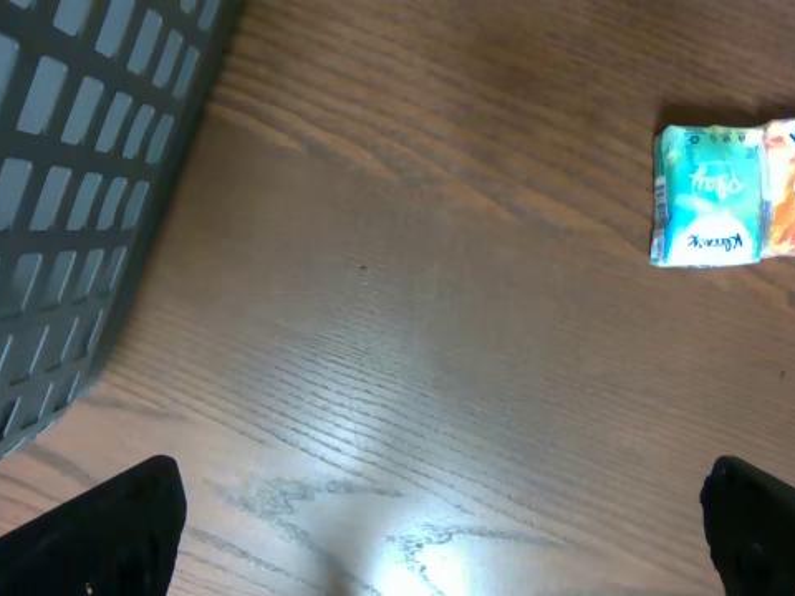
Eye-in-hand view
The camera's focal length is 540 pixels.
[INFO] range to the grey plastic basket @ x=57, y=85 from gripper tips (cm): 19.1
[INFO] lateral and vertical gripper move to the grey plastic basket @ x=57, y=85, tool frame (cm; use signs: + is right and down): (-13.1, -5.8)
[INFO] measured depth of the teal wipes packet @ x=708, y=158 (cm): 28.2
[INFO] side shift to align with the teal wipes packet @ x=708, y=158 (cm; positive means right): 14.2
